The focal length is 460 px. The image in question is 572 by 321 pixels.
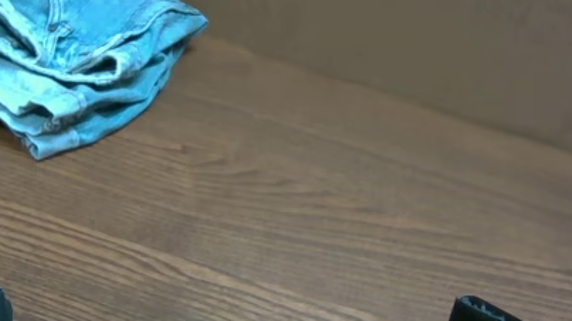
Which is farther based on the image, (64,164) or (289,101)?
(289,101)

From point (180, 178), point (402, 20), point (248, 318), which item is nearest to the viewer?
point (248, 318)

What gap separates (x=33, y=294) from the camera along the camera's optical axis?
0.807 ft

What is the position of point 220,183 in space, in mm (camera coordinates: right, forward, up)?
(-55, 376, -19)

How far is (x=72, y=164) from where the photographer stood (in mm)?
336

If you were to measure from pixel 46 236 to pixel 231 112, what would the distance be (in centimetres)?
23.6

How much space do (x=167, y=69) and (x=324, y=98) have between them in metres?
0.195

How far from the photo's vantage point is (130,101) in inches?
15.69

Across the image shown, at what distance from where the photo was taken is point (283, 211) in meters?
0.375

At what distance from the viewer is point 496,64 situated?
0.598 meters

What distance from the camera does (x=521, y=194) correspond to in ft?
1.721

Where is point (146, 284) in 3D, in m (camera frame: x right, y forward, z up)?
(-0.086, 0.277, -0.077)

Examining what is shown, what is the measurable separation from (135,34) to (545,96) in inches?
20.22

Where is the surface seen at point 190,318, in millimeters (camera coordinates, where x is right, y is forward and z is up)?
(-57, 270, -94)

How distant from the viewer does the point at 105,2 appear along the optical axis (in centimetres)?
46.0

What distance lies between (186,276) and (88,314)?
65 millimetres

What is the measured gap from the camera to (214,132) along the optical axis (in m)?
0.432

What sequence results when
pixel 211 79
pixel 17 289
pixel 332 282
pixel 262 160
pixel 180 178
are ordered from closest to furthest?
pixel 17 289, pixel 332 282, pixel 180 178, pixel 262 160, pixel 211 79

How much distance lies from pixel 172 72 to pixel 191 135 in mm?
116

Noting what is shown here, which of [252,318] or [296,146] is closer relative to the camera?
[252,318]

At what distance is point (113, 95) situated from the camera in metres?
0.373

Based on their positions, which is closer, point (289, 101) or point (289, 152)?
point (289, 152)

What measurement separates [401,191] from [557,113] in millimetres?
315
